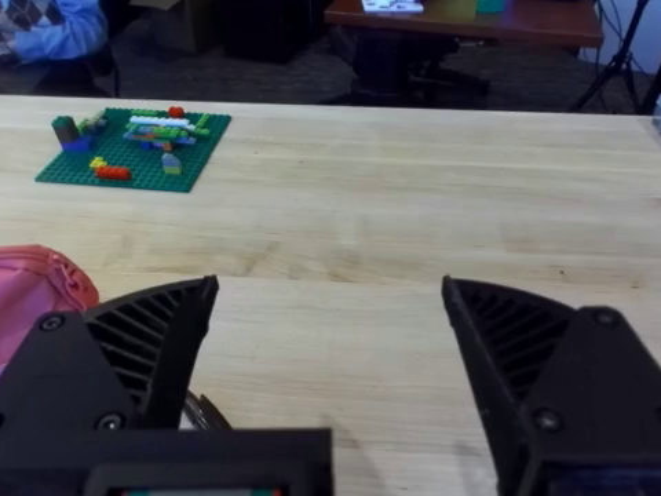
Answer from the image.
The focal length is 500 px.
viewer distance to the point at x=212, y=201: 18.9 inches
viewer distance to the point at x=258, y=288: 15.5 inches
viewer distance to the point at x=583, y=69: 105.7 inches
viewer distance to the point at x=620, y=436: 4.0 inches
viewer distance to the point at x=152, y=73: 108.0 inches
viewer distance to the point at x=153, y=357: 5.4 inches
